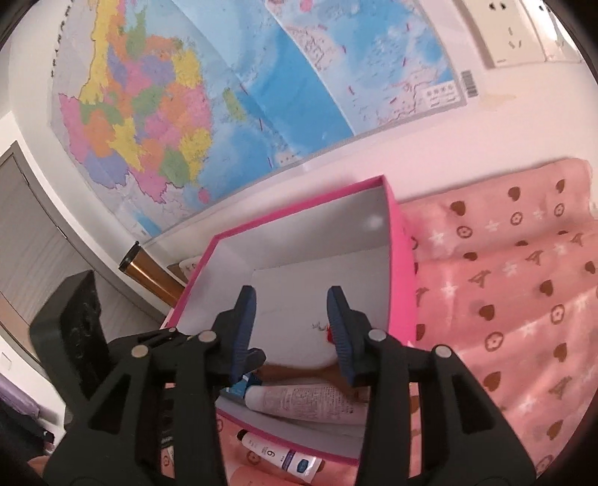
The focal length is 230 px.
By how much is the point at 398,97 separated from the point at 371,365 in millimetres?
224

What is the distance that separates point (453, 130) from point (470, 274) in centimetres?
15.5

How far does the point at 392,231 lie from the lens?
0.528ft

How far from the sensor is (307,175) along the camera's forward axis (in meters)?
0.287

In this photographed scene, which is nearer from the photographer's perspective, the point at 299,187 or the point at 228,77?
the point at 228,77

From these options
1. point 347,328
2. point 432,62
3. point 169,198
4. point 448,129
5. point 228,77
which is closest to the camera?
point 347,328

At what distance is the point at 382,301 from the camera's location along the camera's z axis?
23.7cm

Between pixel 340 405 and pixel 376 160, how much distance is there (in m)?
0.259

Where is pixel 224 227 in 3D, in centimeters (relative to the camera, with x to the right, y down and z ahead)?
(-12.7, -1.4, 43.0)

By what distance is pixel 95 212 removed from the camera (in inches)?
28.91

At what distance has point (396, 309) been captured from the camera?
0.425ft

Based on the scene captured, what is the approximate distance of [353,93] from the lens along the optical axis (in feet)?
0.628

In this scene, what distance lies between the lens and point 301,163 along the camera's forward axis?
27.5 cm

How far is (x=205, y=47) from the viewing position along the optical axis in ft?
0.613

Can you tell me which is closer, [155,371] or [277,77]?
[155,371]

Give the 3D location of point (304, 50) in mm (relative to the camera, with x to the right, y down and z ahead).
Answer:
(14, -180, 171)

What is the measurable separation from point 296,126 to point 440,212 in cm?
19.1
